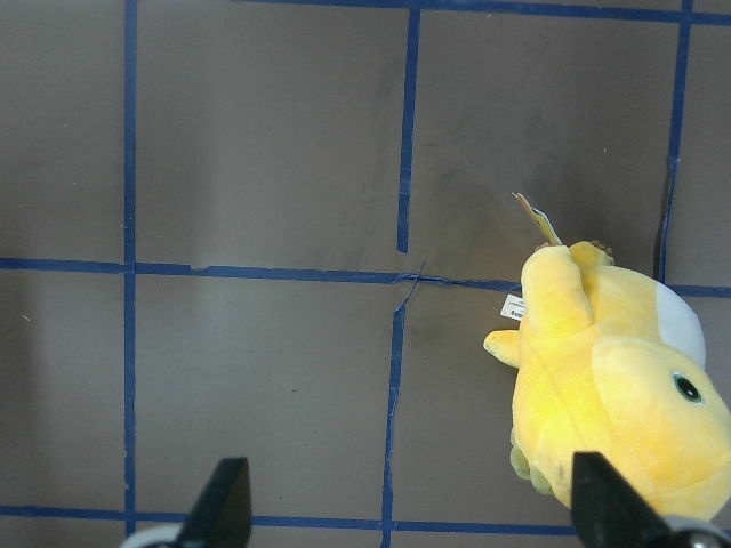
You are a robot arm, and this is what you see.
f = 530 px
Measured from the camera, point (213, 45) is 456 millimeters away.
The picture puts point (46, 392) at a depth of 485 millimeters.
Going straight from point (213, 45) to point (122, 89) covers 88 millimeters.
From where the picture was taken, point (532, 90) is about 461 millimeters away.
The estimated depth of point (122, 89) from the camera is 460 millimeters.
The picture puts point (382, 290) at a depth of 478 millimeters.
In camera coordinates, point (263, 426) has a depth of 490 millimeters.
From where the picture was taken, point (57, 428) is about 489 millimeters away.
